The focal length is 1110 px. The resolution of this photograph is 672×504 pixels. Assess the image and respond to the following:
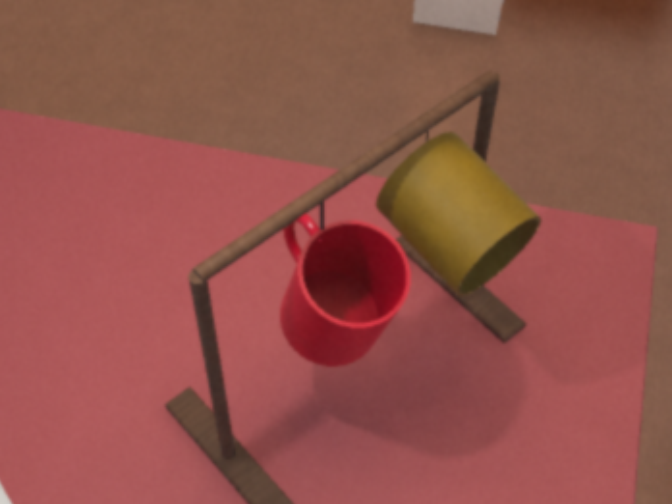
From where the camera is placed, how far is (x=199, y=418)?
104.2 cm

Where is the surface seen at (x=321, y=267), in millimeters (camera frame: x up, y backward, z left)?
(-13, -956, 12)

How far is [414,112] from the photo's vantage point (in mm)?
2342

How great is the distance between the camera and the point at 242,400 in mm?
1066

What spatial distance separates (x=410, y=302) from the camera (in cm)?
113.2

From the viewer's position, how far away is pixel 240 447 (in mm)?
1025

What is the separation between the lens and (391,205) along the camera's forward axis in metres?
0.901

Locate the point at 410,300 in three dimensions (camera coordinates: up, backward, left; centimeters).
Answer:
(-4.9, -113.3, -7.5)

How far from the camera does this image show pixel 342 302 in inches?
37.79

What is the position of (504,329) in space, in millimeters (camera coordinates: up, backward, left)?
(-76, -1100, -166)

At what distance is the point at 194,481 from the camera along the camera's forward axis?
1018mm

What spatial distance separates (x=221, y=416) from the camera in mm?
947

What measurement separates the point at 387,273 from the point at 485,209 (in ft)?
0.329
